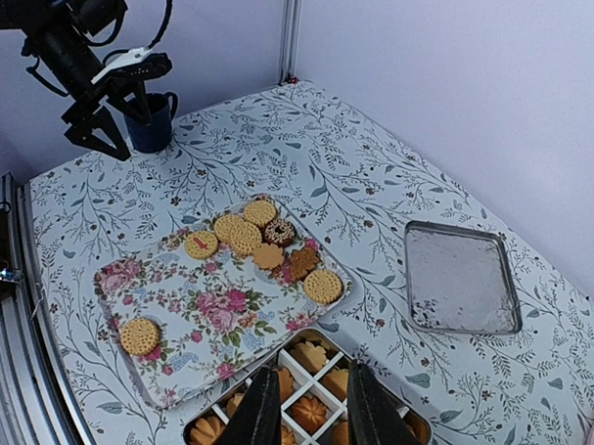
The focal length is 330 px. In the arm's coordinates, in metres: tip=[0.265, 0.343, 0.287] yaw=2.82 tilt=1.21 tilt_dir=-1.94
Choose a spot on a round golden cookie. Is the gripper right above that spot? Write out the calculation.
Round golden cookie: at (139, 337)
Going straight down, the gripper lands at: (284, 440)
Gap right in the picture ≈ -0.173 m
Gap up in the picture ≈ 0.097 m
Picture right, in the arm's axes = (cos(yaw), sin(yaw)) = (cos(2.82), sin(2.82)) = (-0.949, 0.316)
Picture up, in the arm's axes = (-sin(yaw), cos(yaw)) = (-0.316, -0.949)
Move = gap right × picture right + gap up × picture up = -0.173 × (-0.949, 0.316) + 0.097 × (-0.316, -0.949) = (0.134, -0.147) m
New position = tip + move = (0.265, 0.343) + (0.134, -0.147) = (0.399, 0.196) m
Length of the move = √(0.134² + (-0.147)²) = 0.199 m
Lined up (within 0.02 m)? 0.199 ≥ 0.02, so no
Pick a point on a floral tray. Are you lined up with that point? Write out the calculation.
Floral tray: at (222, 312)
Going straight down, the gripper lands at: (284, 440)
Gap right in the picture ≈ -0.079 m
Gap up in the picture ≈ 0.149 m
Picture right, in the arm's axes = (cos(yaw), sin(yaw)) = (cos(2.82), sin(2.82)) = (-0.949, 0.316)
Picture up, in the arm's axes = (-sin(yaw), cos(yaw)) = (-0.316, -0.949)
Move = gap right × picture right + gap up × picture up = -0.079 × (-0.949, 0.316) + 0.149 × (-0.316, -0.949) = (0.028, -0.166) m
New position = tip + move = (0.265, 0.343) + (0.028, -0.166) = (0.293, 0.177) m
Length of the move = √(0.028² + (-0.166)²) = 0.168 m
Lined up (within 0.02 m)? 0.168 ≥ 0.02, so no
